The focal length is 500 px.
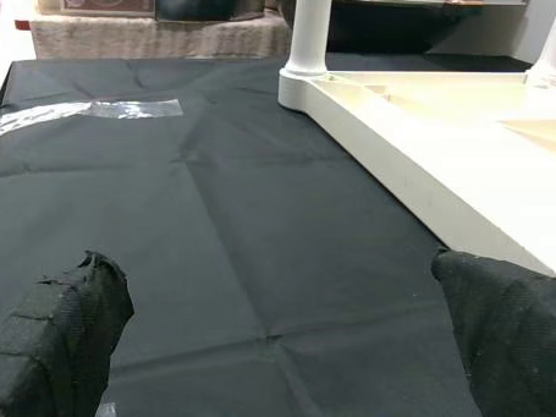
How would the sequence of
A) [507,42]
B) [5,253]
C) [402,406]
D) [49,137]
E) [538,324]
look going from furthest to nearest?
1. [507,42]
2. [49,137]
3. [5,253]
4. [402,406]
5. [538,324]

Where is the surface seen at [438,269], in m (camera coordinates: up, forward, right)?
(-0.013, 0.107, 0.034)

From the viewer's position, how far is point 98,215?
0.293 meters

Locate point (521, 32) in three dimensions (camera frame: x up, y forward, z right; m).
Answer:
(0.294, 0.861, 0.405)

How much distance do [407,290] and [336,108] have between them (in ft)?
0.754

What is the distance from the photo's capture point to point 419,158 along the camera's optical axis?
0.387 m

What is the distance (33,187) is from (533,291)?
310 millimetres

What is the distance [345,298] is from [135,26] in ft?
2.856

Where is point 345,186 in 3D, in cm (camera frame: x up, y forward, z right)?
(1.6, 36.7, 4.9)

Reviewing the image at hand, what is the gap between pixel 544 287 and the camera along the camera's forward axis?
0.254 ft

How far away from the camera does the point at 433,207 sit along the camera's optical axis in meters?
0.325

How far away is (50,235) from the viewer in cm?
26.9

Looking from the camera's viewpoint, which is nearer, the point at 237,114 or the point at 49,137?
the point at 49,137

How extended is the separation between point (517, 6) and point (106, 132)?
2.446 ft

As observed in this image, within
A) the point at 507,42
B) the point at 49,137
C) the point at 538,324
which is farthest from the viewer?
the point at 507,42

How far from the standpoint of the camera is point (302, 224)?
1.019ft

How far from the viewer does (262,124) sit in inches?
18.38

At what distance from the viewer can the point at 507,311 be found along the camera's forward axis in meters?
0.080

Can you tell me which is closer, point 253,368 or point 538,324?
point 538,324

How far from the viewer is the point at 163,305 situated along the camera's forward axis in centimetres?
23.0

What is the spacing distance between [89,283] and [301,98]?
44.9 centimetres

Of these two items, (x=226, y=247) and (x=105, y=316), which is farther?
(x=226, y=247)

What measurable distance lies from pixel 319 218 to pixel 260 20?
835mm
